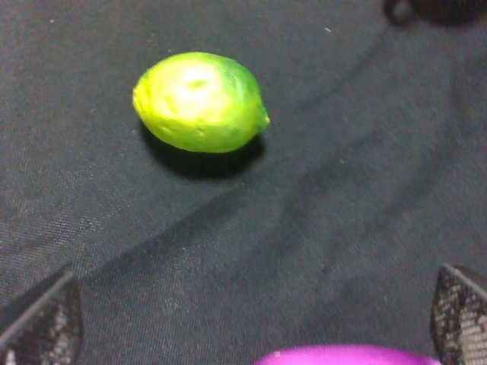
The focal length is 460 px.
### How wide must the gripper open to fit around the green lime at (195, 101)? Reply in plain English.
The green lime at (195, 101): about 7.7cm.

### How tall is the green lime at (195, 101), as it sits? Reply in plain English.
Its top is 5.8cm up.

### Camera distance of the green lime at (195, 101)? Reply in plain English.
I'd estimate 28.4cm.

